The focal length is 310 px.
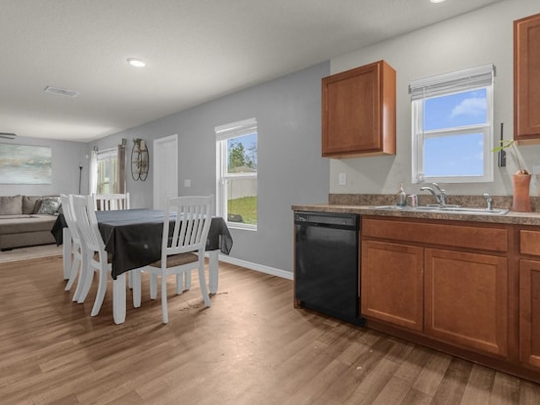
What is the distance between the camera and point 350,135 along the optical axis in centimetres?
267

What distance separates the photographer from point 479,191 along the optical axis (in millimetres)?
2272

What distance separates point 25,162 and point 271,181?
6.96 m

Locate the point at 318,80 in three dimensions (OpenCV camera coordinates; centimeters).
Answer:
(52, -129, 330)

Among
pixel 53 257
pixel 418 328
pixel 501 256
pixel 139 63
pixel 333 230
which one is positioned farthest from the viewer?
pixel 53 257

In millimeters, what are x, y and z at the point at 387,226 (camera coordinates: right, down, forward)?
(811, 165, 2113)

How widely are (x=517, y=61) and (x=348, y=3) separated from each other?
1.18 m

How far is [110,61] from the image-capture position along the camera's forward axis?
3284 millimetres

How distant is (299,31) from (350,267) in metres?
1.99

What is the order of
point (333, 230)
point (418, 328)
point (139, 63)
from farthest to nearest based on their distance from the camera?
point (139, 63), point (333, 230), point (418, 328)

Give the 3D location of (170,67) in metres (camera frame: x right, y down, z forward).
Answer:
(-1.08, -1.47, 3.47)

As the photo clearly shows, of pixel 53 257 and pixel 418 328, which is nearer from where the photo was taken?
pixel 418 328

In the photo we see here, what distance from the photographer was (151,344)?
2.13 metres

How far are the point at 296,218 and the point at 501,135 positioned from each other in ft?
5.37

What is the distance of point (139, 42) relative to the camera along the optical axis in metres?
2.87

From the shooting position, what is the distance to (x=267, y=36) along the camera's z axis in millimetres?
2737

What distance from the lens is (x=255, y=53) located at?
121 inches

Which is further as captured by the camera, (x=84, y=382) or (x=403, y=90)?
(x=403, y=90)

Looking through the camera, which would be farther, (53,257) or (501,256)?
(53,257)

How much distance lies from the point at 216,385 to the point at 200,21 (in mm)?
2563

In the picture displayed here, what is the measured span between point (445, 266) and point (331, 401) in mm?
1030

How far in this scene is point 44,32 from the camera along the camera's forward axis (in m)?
2.71

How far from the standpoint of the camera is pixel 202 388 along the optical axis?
1646 mm
